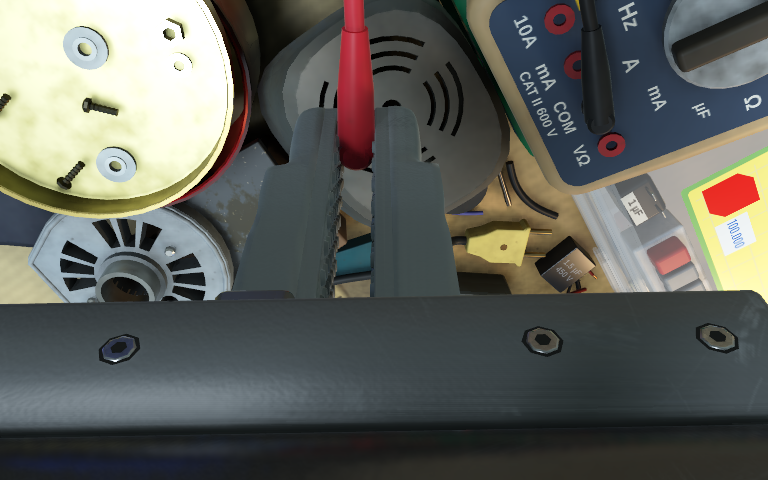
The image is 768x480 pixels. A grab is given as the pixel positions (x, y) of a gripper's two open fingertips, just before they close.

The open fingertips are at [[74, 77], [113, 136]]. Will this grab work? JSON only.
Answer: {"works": true}

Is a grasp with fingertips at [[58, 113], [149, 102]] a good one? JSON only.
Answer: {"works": true}

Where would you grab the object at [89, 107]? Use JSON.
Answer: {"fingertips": [[99, 73], [107, 132]]}

